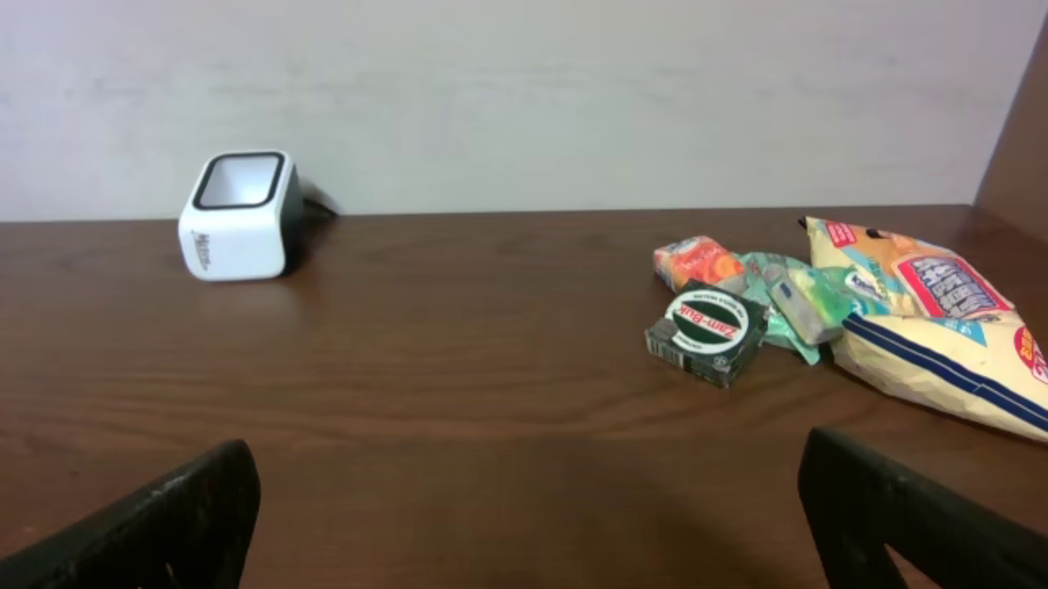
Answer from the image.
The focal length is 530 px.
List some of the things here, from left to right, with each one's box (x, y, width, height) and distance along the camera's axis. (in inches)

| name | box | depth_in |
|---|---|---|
| white cube device | [178, 151, 125, 130] | 18.3 |
| dark green box | [645, 281, 123, 107] | 14.4 |
| orange plastic packet | [653, 236, 92, 58] | 17.4 |
| green plastic packet | [740, 252, 80, 113] | 17.1 |
| yellow snack bag | [806, 218, 242, 224] | 12.5 |

